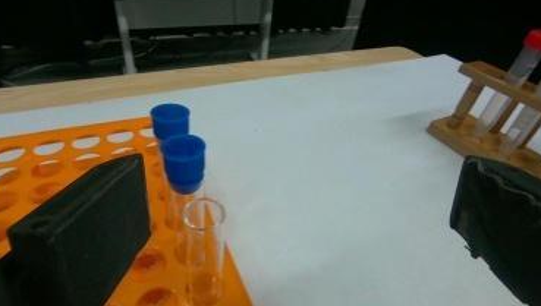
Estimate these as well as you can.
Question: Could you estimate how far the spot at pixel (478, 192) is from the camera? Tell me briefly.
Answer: Roughly 7.5 cm from the viewpoint.

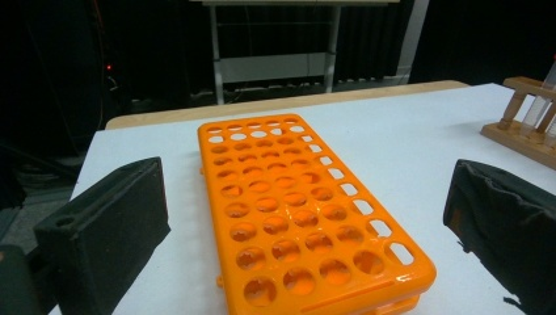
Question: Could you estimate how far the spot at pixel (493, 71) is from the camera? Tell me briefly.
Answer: Roughly 110.5 cm from the viewpoint.

